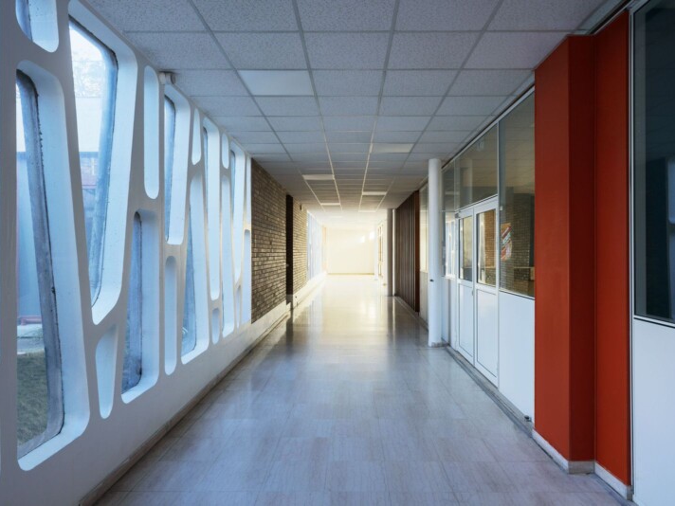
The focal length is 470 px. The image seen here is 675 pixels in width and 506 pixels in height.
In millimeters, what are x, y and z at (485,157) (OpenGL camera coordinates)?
(1685, 1081, -5295)

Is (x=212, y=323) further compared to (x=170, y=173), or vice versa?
(x=212, y=323)

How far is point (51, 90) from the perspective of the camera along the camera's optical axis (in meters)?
2.45

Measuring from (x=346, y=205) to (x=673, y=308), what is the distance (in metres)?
11.6

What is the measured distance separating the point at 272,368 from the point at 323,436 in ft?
7.35

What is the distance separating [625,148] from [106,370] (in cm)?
342

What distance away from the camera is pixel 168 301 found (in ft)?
13.6

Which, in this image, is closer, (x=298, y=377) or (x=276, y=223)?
(x=298, y=377)

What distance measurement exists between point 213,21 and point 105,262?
1701mm

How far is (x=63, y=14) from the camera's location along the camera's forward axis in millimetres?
2532

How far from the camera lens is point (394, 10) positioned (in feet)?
9.19

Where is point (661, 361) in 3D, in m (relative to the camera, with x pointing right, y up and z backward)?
(1.66, -0.56, -2.38)

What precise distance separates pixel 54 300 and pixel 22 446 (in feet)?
2.42

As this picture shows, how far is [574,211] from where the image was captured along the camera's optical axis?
302 cm

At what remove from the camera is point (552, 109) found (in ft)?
10.8

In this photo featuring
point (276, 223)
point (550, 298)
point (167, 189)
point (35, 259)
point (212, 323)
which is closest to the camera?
point (35, 259)

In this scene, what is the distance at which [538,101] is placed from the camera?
11.7 ft

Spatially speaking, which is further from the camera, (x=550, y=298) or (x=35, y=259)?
(x=550, y=298)

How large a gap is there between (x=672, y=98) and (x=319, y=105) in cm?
293

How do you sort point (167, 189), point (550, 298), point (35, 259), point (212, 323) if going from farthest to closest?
point (212, 323)
point (167, 189)
point (550, 298)
point (35, 259)

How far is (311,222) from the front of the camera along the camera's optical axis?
57.3 feet

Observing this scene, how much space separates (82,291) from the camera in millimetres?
2663

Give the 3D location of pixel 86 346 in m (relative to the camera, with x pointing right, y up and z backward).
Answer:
(-1.42, -0.53, -2.69)
